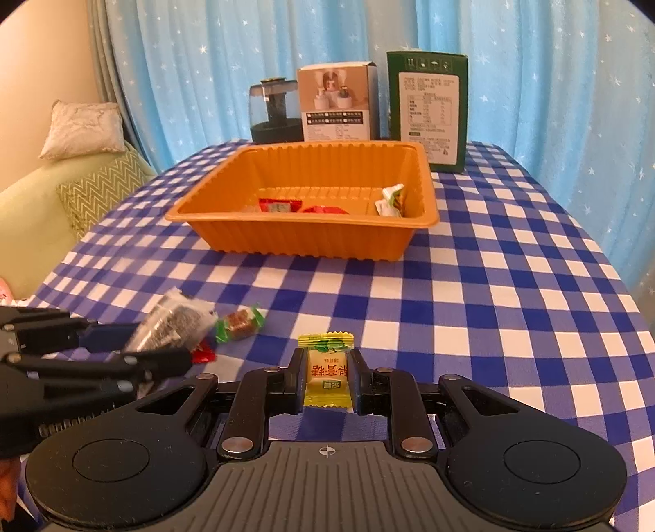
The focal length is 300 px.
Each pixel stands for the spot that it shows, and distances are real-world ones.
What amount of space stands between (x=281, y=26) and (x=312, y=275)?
2.747 feet

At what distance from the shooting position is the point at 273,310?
26.5 centimetres

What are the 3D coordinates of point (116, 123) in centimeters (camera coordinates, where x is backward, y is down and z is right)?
(-106.2, -76.4, -99.7)

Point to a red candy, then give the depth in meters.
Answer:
(204,355), 0.226 meters

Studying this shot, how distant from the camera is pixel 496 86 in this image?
53.3 cm

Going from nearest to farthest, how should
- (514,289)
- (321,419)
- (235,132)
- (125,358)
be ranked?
(125,358)
(321,419)
(514,289)
(235,132)

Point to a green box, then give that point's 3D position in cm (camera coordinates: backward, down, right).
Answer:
[427,111], at (-40.4, -26.8, 15.7)

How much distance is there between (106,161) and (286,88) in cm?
101.2

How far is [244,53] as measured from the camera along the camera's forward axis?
771 millimetres

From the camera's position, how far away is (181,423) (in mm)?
60

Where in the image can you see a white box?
(337, 102)

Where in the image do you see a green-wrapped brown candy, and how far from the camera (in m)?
[240, 321], 0.238 m

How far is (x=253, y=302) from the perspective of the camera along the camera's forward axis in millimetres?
275

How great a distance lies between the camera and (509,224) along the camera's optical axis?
1.099 feet

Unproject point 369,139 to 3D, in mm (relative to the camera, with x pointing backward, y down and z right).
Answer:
(-529, -271, 82)

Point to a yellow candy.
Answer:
[326,370]

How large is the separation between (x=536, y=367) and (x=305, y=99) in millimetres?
560

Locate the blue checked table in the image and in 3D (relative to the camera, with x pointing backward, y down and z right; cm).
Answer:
(491,307), at (-24.0, 2.1, 14.5)

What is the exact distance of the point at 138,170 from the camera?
110.7 cm

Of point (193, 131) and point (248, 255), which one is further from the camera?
point (193, 131)

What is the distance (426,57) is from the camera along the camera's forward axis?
347 millimetres

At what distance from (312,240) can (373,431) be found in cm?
18.2
